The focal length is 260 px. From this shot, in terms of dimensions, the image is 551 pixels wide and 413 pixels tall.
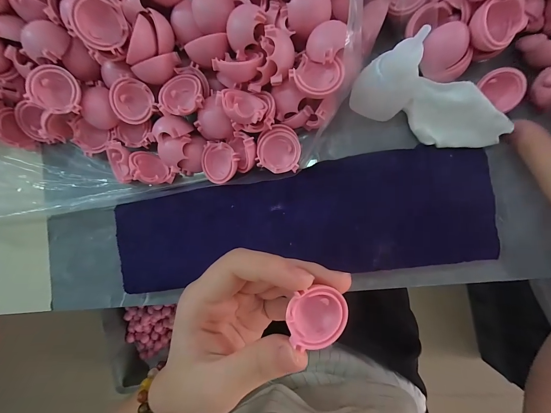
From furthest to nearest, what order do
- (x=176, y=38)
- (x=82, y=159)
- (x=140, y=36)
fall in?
(x=82, y=159) → (x=176, y=38) → (x=140, y=36)

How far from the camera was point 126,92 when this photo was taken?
18.1cm

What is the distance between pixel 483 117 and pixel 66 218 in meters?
0.321

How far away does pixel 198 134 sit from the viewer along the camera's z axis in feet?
0.642

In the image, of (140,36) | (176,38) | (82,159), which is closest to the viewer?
(140,36)

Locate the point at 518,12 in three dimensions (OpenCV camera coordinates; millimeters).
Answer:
(146, -116, 155)

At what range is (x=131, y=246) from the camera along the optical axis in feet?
0.653

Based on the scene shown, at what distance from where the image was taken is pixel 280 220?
0.192m

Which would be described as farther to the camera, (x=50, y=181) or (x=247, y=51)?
(x=50, y=181)

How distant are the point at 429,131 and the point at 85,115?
24.3 cm

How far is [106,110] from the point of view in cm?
18.2

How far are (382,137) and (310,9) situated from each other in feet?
0.320

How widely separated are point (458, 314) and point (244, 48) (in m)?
1.105

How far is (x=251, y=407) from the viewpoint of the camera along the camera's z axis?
24.0 centimetres

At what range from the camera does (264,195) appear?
0.635ft

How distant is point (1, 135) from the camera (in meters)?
0.190

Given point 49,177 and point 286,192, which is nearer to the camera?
point 286,192

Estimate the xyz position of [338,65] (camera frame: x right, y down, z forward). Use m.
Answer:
(0.038, -0.085, 0.154)

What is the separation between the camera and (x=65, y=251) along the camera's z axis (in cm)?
21.1

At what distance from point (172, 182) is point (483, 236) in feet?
0.763

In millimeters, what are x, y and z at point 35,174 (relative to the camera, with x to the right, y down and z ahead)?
(-199, -26, 214)

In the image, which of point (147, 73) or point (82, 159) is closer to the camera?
point (147, 73)

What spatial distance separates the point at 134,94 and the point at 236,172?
0.090 m
